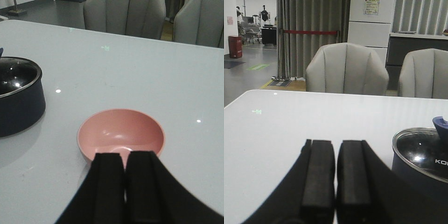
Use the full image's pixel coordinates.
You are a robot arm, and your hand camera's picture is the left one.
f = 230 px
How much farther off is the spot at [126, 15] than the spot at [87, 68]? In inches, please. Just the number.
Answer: 23.5
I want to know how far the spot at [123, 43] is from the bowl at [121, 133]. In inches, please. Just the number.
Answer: 19.4
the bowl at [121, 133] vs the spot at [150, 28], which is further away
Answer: spot at [150, 28]
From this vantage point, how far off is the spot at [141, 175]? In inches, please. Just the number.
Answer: 3.8
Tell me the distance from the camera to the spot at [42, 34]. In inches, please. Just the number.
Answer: 35.3
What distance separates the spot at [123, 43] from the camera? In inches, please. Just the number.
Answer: 32.1
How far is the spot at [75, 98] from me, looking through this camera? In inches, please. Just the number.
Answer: 21.1
